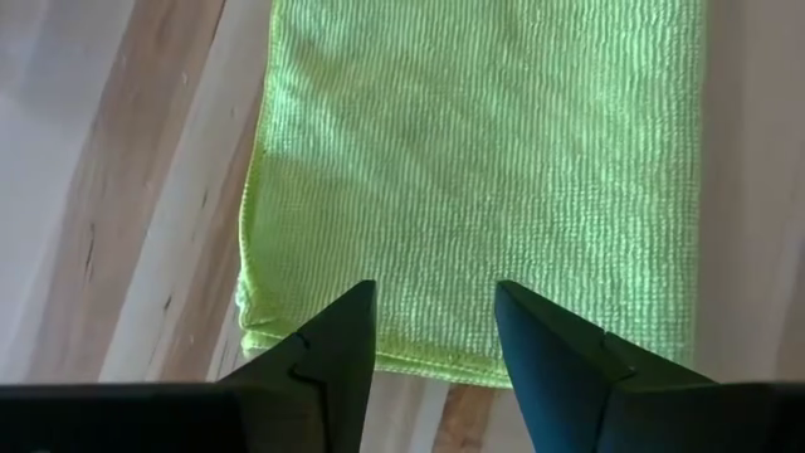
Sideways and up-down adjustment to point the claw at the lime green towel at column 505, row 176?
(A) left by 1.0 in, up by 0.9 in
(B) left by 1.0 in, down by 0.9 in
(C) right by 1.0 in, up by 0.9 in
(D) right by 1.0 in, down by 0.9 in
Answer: C
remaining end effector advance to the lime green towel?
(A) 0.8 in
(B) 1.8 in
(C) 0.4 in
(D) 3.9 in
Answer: B
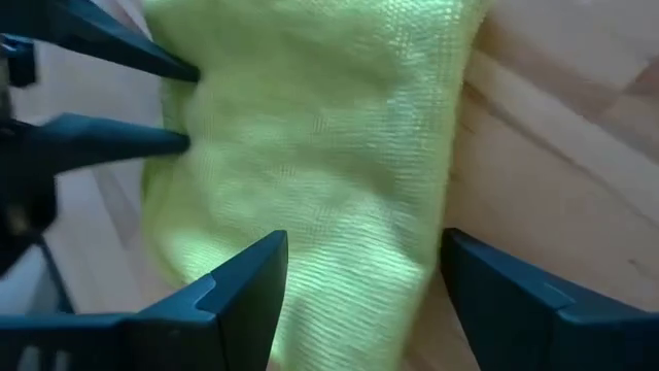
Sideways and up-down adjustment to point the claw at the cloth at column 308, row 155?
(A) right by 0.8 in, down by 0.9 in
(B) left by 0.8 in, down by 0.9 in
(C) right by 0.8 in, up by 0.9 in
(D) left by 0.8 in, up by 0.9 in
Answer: D
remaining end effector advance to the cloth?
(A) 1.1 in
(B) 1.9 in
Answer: A
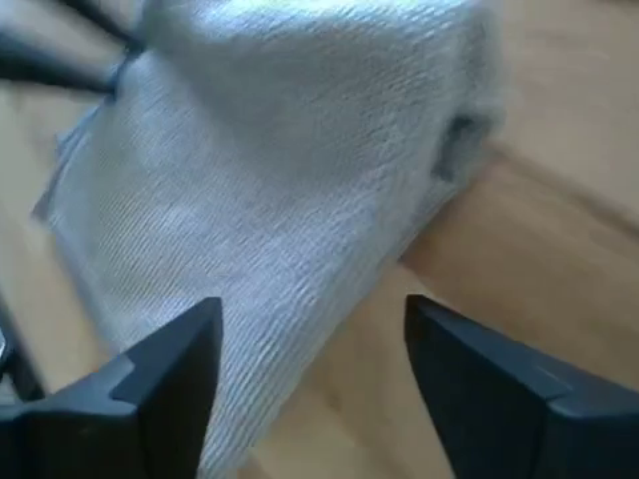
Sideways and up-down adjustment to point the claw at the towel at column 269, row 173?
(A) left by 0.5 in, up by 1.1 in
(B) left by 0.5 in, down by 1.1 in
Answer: A
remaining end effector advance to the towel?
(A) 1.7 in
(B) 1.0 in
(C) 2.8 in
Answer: A
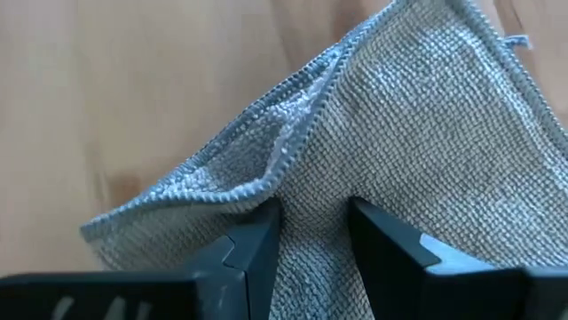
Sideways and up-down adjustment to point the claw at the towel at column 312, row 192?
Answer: left by 0.1 in, up by 0.4 in
